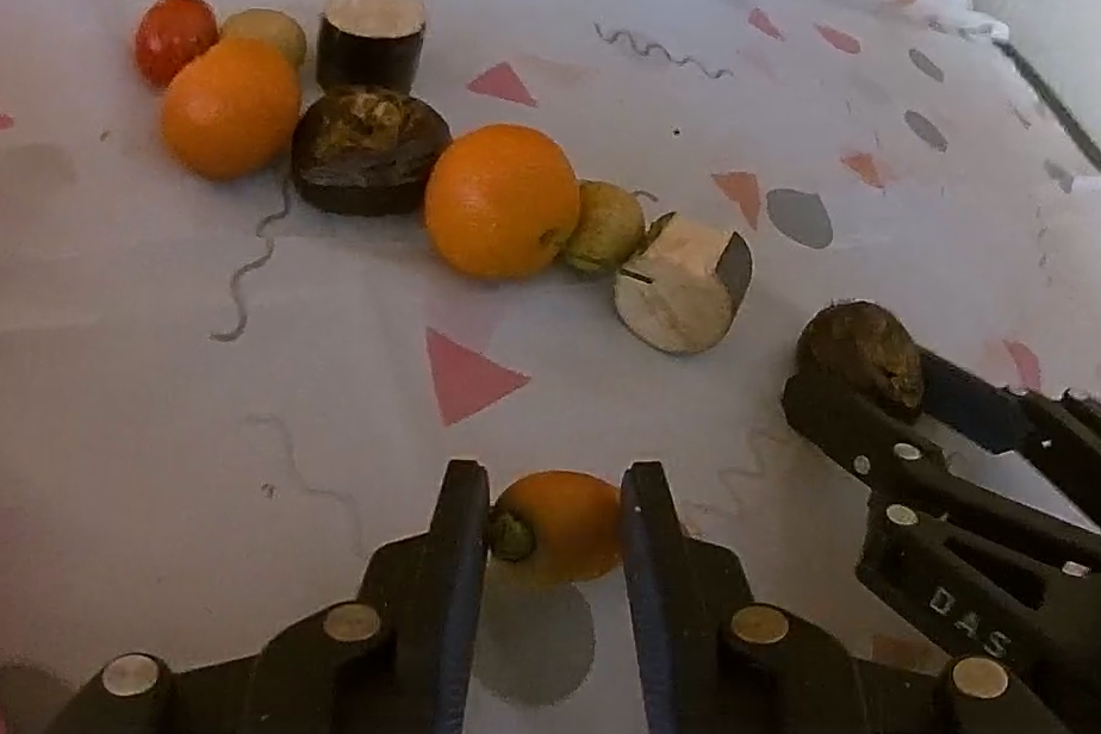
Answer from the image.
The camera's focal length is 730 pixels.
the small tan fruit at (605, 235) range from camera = 8 inches
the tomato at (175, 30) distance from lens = 7 inches
